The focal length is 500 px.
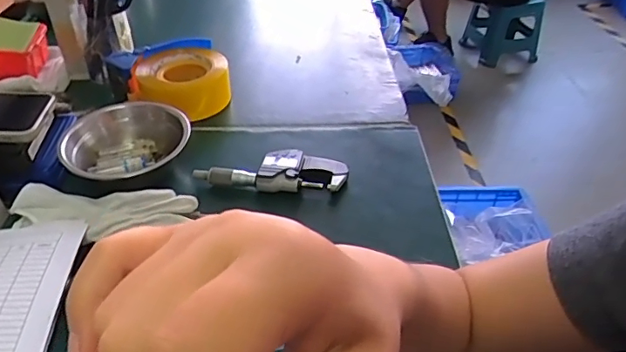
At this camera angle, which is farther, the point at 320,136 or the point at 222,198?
the point at 320,136

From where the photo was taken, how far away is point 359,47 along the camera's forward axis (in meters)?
0.762

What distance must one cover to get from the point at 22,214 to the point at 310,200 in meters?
0.277

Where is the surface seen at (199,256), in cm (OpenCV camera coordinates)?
(-3.1, 2.2, 13.7)

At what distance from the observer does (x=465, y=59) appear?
2.002m

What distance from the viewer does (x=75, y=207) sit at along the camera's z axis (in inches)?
18.84

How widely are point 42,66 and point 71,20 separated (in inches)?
3.92

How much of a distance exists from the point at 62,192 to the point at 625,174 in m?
1.776

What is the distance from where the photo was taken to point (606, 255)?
0.272 metres

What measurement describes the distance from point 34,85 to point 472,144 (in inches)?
56.69

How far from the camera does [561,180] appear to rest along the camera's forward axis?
1710 mm

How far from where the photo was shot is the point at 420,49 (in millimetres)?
1934

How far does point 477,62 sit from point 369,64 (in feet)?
4.777

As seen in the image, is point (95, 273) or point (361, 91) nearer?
point (95, 273)

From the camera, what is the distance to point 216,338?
4.46 inches

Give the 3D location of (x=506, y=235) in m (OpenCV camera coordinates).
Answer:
(0.384, 0.119, 0.996)

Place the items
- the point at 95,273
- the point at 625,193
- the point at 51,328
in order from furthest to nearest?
the point at 625,193 > the point at 51,328 > the point at 95,273

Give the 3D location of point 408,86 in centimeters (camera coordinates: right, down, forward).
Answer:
(33.1, -31.0, 173.9)

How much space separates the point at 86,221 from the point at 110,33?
11.52 inches

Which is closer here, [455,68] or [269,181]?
[269,181]

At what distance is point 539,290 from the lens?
0.304 metres

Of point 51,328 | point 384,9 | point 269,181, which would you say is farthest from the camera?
point 384,9

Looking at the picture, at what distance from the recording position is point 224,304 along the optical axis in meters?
0.116
